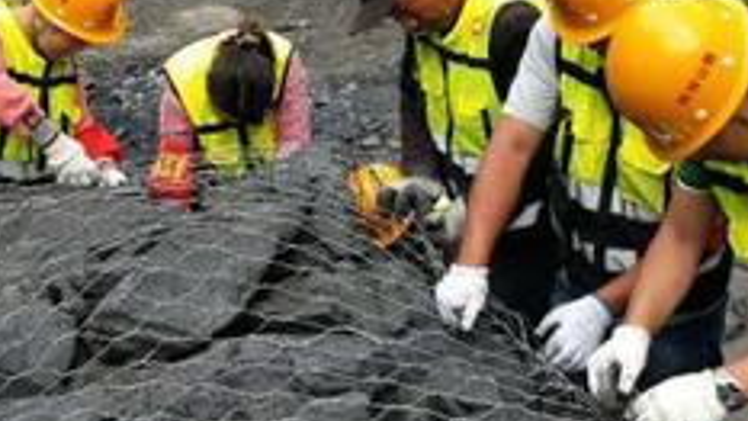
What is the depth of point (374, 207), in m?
3.174
